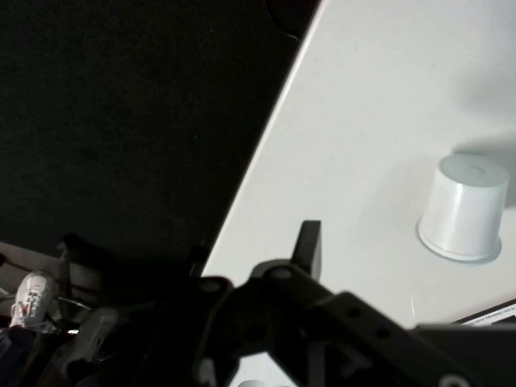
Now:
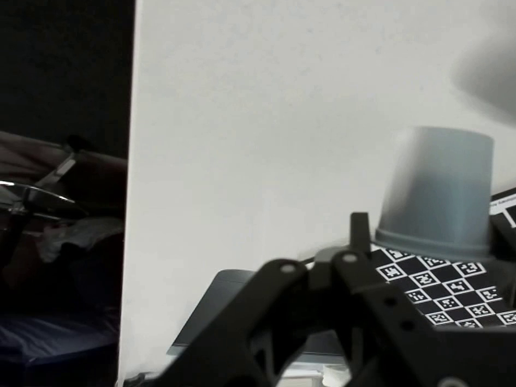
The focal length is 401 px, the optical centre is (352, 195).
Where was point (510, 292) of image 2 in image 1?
on the gripper
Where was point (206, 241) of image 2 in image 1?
hidden
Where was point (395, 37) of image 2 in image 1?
[400, 196]
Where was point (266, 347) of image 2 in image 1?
on the gripper
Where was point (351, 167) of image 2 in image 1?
[368, 284]
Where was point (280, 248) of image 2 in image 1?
hidden
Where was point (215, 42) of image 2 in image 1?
[287, 196]
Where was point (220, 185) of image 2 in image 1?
hidden
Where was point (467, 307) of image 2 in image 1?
out of view
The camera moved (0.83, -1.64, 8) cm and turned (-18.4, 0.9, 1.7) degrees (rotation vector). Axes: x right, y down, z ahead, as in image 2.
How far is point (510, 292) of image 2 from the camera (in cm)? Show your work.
In image 1: it moves with the camera, so can't triangulate
Depth by eye ≈ 13.9 cm
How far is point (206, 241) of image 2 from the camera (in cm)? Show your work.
In image 1: hidden, so can't triangulate
Depth by eye ≈ 32.9 cm
